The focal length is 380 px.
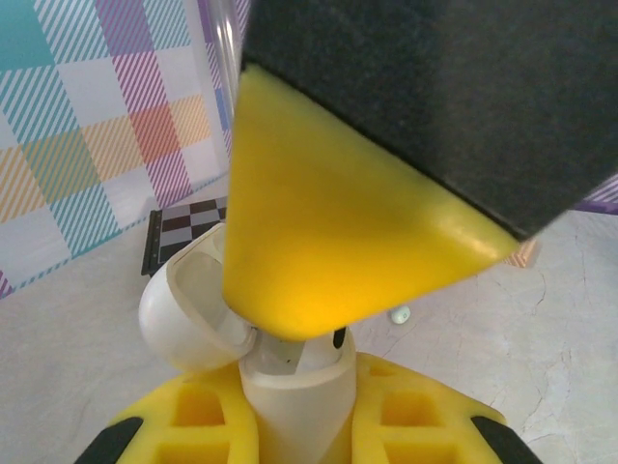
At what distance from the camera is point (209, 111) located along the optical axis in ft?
2.60

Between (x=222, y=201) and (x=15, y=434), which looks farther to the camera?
(x=222, y=201)

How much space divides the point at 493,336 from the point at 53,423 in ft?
1.28

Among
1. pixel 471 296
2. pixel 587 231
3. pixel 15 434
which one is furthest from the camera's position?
pixel 587 231

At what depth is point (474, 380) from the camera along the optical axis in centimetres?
30.9

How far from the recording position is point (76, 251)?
0.59m

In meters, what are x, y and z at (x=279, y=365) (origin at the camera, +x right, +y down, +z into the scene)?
(-0.004, 0.021, 0.061)

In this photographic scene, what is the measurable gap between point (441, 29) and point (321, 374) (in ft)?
0.16

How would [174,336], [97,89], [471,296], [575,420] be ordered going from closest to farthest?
[174,336] → [575,420] → [471,296] → [97,89]

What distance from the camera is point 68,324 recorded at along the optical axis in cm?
42.4

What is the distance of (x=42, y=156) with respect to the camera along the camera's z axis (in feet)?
1.73

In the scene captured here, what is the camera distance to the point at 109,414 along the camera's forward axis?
315 millimetres

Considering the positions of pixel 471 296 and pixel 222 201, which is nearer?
pixel 471 296

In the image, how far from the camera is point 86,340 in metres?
0.40

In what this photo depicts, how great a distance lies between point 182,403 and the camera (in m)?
0.07

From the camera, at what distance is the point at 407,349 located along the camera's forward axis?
0.34m

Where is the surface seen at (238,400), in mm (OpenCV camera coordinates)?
(-11, 28, 63)

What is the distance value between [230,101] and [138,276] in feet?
1.55

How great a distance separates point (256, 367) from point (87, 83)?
0.65 m

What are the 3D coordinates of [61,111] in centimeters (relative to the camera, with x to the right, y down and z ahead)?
(-34.9, -17.5, 54.1)

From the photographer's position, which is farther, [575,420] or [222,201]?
[222,201]

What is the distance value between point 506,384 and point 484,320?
7.5cm

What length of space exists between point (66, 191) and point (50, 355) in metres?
0.28
